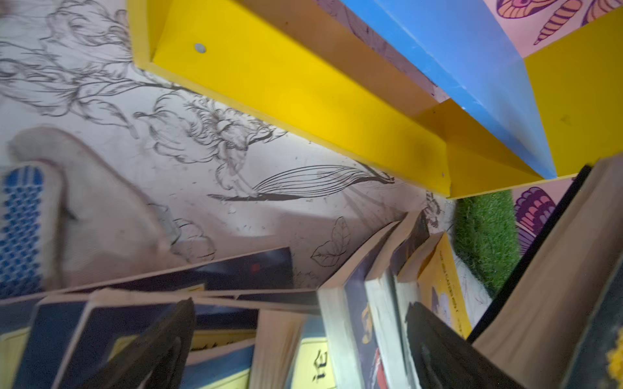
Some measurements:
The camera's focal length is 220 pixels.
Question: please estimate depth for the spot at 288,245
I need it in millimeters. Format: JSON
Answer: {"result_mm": 221}

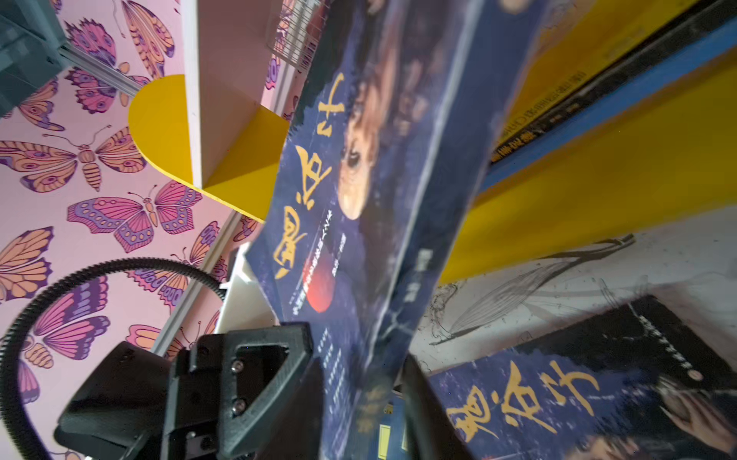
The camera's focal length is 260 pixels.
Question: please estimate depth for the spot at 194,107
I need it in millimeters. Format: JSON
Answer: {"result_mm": 255}

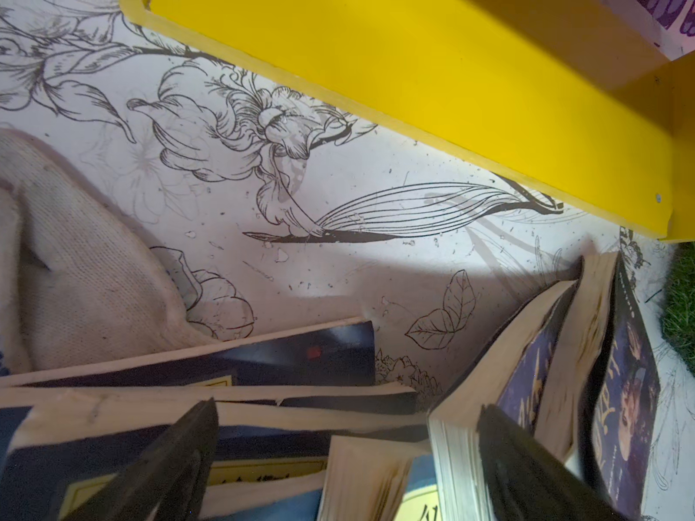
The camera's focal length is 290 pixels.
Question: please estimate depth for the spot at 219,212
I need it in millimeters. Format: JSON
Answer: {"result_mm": 158}

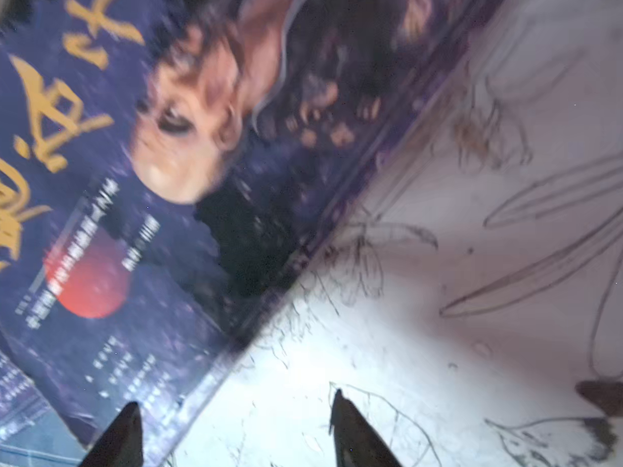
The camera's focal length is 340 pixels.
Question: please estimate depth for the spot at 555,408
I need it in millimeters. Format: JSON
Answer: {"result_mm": 115}

